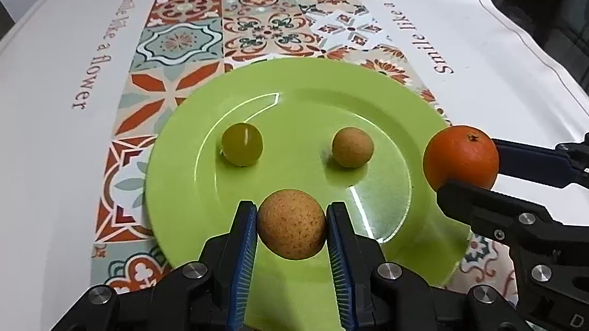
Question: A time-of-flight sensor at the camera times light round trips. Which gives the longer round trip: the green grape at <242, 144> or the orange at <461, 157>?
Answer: the green grape

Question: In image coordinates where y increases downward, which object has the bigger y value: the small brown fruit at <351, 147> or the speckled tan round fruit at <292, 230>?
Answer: the speckled tan round fruit

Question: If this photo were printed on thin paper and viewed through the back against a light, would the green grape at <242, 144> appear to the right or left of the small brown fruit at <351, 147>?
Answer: right

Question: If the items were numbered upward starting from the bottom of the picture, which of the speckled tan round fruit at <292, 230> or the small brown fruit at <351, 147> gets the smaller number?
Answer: the speckled tan round fruit

